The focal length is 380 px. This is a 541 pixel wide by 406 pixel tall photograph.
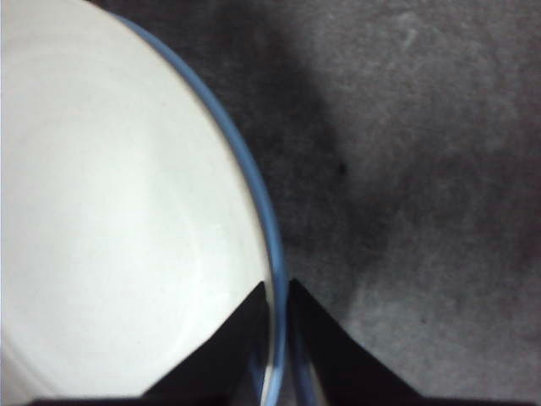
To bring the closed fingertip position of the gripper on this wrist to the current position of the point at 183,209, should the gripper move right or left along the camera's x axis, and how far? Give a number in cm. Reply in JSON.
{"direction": "left", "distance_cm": 3.9}

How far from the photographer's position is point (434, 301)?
12.1cm

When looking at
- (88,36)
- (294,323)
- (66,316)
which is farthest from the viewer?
(66,316)

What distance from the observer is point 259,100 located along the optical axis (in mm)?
137

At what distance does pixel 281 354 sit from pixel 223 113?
8.5 centimetres

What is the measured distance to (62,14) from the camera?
0.474 feet

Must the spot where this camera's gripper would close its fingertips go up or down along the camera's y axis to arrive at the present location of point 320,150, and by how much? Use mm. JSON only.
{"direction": "up", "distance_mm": 47}

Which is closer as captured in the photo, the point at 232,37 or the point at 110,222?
the point at 232,37

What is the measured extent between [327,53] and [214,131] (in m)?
0.05

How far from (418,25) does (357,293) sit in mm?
87

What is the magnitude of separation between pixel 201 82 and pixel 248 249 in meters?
0.07

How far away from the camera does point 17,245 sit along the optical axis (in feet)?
0.61

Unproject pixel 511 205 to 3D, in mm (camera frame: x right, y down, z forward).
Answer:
(66, 1, 108)

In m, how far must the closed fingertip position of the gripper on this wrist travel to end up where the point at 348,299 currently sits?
0.03

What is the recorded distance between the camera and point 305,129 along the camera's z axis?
0.430 feet

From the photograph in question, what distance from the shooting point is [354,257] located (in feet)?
0.43

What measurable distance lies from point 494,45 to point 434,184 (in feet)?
0.14

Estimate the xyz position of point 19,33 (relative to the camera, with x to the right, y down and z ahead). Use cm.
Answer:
(-10.4, -6.8, 15.3)

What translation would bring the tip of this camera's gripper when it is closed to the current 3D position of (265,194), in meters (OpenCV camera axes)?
(-0.005, -0.032, 0.016)

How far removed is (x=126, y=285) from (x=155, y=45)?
102mm

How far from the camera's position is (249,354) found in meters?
0.08

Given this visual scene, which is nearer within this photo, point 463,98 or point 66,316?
point 463,98

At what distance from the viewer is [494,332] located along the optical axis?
0.12 meters

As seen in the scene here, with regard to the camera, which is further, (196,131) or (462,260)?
(196,131)

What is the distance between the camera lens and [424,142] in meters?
0.12

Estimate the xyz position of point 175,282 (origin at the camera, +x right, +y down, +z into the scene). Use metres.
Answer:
(-0.043, 0.034, 0.160)

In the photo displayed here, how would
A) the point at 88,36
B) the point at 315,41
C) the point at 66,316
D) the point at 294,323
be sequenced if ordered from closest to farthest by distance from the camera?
the point at 294,323 → the point at 315,41 → the point at 88,36 → the point at 66,316
